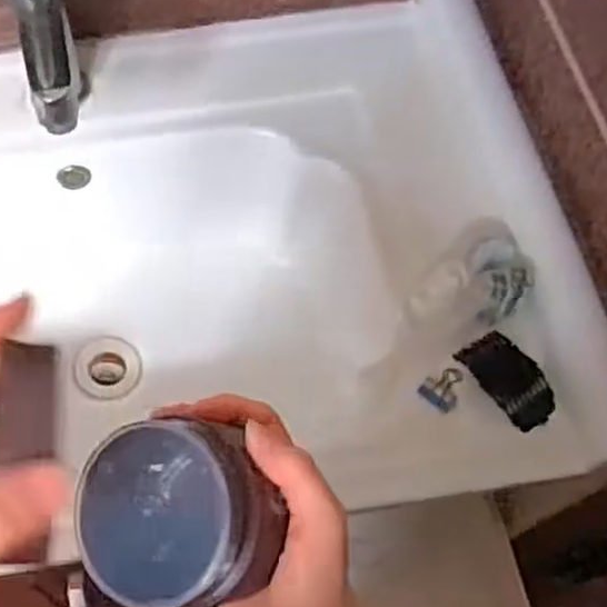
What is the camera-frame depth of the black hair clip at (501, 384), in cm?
58.8
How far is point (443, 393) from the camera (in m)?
0.586
